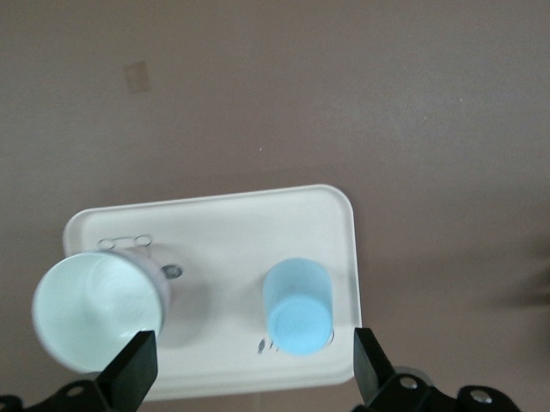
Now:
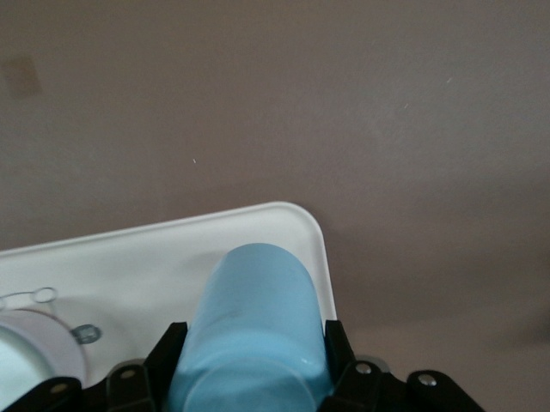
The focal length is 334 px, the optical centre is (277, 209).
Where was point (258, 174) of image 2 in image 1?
[308, 162]
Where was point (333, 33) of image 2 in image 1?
[374, 58]
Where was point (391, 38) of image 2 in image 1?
[419, 64]
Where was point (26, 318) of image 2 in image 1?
[135, 255]
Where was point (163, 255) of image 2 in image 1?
[232, 218]
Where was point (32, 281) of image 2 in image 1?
[135, 230]
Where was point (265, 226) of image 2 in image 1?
[311, 202]
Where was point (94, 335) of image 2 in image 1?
[176, 273]
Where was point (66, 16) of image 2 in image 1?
[174, 34]
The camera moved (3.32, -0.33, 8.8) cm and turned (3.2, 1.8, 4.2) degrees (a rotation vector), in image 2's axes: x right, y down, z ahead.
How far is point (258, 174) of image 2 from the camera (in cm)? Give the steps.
Same point in image 1: (308, 162)
Lens distortion: small
Corrected for the turn = (308, 162) rotated by (-3.2, -1.8, -4.2) degrees = (294, 179)
Parallax in x = 294 - 258 = 36 px
Pixels from centre = 294 - 277 = 17 px
Depth = (focal length * move right - pixels from centre * move ahead) / parallax = (334 * 3.32 - 17 * 8.8) / 36 = (1108.88 - 149.6) / 36 = 959.28 / 36 = 26.6 cm
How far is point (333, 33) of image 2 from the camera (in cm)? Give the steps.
Same point in image 1: (374, 58)
Lens distortion: small
Corrected for the turn = (374, 58) rotated by (-3.2, -1.8, -4.2) degrees = (350, 75)
Parallax in y = 75 - 33 = 42 px
Pixels from centre = 75 - 209 = -134 px
Depth = (focal length * move down - pixels from centre * move ahead) / parallax = (334 * (-0.33) - (-134) * 8.8) / 42 = (-110.22 - (-1179.2)) / 42 = 1068.98 / 42 = 25.5 cm
